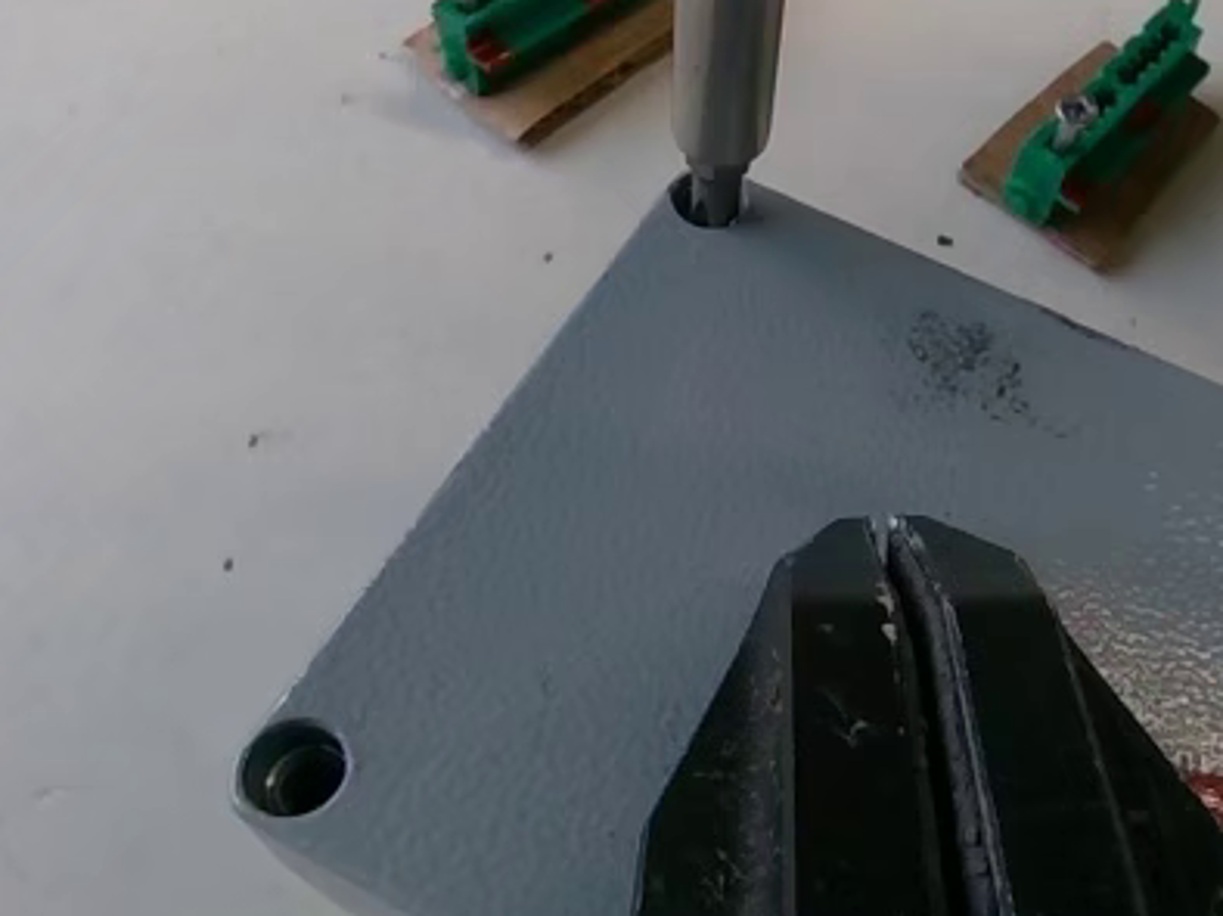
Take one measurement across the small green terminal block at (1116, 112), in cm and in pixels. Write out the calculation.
Real size ≈ 1.4 cm
Endpoints: (1088, 84), (1147, 143)
Size in the image = sqrt((1147 - 1088)^2 + (143 - 84)^2) = 83 px
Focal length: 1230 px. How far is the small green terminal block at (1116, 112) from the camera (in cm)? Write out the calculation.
Distance = focal length * real size / size in the image = 1230 * 1.4 / 83 = 20.7 cm
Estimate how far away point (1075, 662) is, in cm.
8.0
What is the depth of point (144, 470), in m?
0.165
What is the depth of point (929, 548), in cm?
9.8
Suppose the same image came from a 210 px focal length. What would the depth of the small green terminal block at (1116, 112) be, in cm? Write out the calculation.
Distance = focal length * real size / size in the image = 210 * 1.4 / 83 = 3.5 cm
